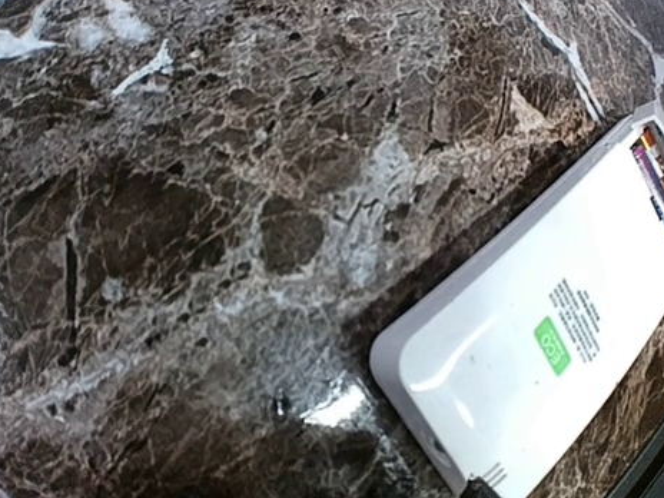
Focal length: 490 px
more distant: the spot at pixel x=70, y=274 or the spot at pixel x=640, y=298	the spot at pixel x=640, y=298
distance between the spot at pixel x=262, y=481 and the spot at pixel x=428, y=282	6.2 cm
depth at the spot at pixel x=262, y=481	10.1 cm
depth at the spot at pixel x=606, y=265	12.0 cm
